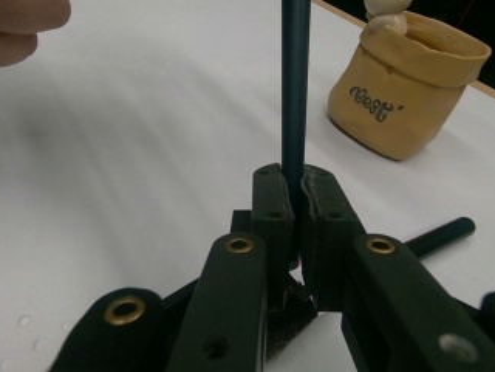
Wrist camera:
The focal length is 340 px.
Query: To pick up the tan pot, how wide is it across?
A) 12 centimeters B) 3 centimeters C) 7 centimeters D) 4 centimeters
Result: C
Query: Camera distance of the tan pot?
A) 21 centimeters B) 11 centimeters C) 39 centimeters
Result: A
